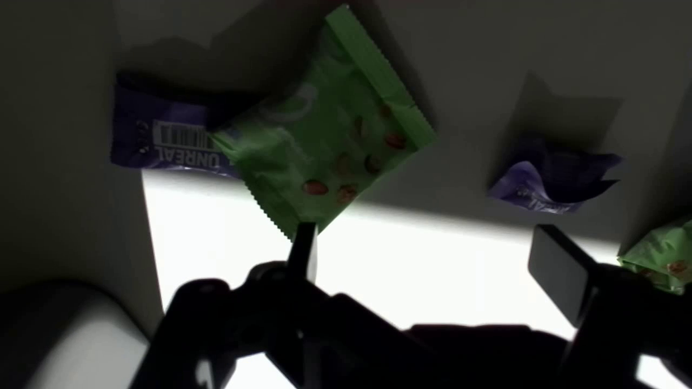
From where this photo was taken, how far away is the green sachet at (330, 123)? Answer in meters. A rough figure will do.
Looks like 0.20 m.
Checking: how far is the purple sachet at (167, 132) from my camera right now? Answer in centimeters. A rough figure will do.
Estimated at 20 cm.
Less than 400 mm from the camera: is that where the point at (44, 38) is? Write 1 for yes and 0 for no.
1
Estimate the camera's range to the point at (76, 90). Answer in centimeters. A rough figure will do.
20 cm from the camera.
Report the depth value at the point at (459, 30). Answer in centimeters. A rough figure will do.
20 cm.
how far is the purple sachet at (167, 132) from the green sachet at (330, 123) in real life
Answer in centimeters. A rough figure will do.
About 8 cm apart.
